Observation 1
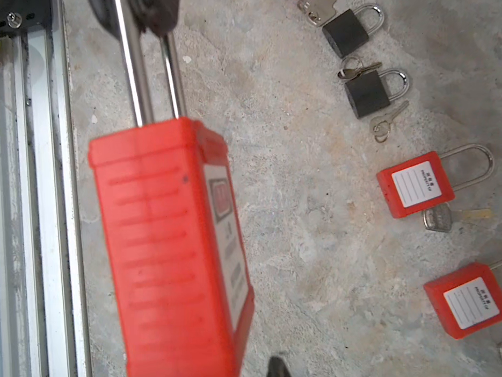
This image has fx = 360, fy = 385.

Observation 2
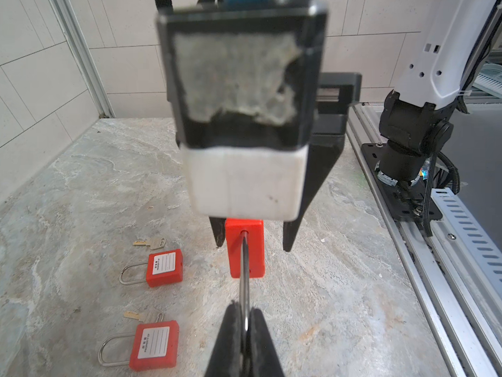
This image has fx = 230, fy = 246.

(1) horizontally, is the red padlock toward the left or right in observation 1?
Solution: right
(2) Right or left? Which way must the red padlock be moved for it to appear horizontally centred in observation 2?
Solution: right
